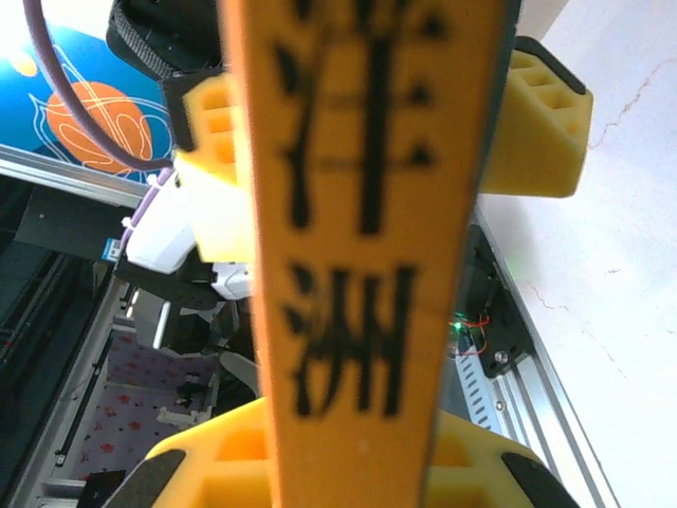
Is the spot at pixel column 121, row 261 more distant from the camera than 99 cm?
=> No
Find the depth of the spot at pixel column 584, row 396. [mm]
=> 354 mm
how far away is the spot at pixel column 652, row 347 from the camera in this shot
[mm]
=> 313 mm
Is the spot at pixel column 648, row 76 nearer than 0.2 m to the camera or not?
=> No
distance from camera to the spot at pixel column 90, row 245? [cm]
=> 85.4 cm
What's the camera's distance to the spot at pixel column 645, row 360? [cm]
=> 31.5 cm
